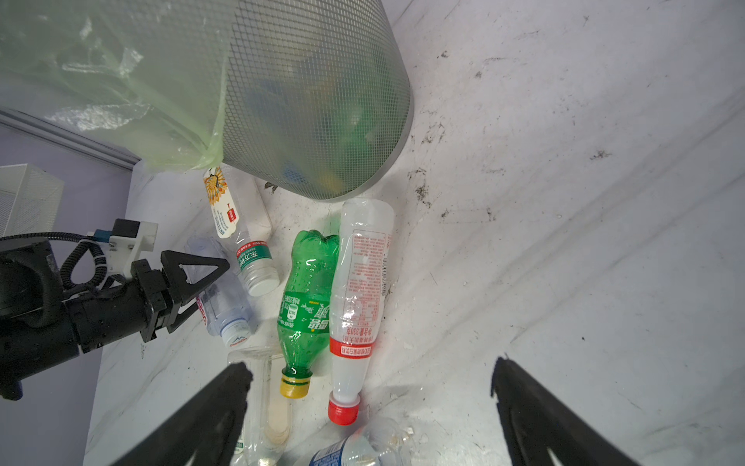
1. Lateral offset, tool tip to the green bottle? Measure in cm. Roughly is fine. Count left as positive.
+7
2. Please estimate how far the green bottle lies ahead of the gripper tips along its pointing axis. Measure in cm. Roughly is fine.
14
